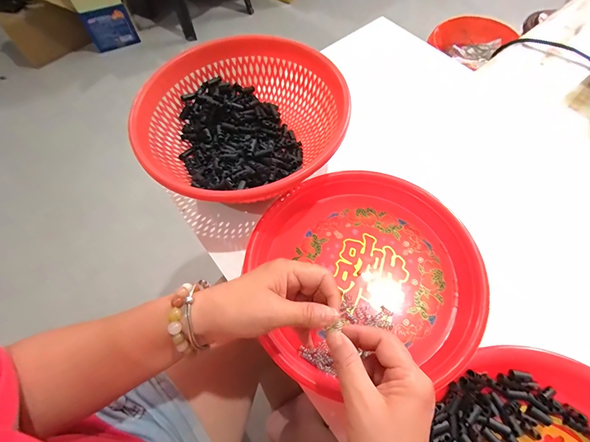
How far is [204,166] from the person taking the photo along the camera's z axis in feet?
1.347

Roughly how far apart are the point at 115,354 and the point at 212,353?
0.537ft

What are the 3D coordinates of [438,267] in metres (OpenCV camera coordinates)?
(0.167, 0.054, 0.359)

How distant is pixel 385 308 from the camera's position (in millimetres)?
337

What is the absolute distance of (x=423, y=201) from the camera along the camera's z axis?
15.17 inches

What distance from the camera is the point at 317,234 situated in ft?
1.265

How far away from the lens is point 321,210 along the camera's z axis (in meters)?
0.402

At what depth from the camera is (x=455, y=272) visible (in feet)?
1.150

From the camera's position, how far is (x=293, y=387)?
0.630m

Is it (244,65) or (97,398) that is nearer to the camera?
(97,398)

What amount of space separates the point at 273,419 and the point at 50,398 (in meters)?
0.462

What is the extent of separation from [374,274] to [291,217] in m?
0.125

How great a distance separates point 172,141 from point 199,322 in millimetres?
279

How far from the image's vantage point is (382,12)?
58.37 inches

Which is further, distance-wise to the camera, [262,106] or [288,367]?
[262,106]

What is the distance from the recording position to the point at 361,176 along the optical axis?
1.307 ft

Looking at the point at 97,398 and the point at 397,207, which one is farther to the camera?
the point at 397,207

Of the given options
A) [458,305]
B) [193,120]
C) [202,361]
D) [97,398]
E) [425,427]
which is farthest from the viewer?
[193,120]

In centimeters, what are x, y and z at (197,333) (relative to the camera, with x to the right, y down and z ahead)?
(-7.8, 9.1, 24.7)

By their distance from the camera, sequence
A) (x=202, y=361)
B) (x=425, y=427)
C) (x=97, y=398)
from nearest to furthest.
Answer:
(x=425, y=427) < (x=97, y=398) < (x=202, y=361)

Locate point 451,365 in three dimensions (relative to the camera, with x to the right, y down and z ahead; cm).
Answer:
(14.8, 13.6, 29.0)

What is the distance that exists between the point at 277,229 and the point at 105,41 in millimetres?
1586

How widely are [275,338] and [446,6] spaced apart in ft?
5.941
